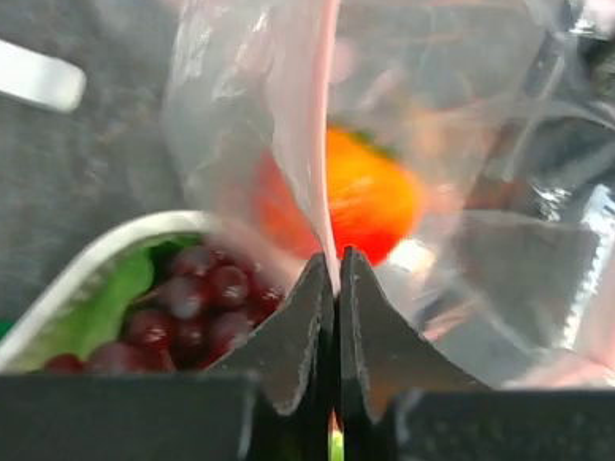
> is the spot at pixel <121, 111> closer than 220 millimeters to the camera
no
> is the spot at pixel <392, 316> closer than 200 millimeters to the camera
yes
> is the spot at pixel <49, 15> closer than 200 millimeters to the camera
no
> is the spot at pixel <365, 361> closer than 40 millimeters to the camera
no
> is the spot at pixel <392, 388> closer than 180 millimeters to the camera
yes
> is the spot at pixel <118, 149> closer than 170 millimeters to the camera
no
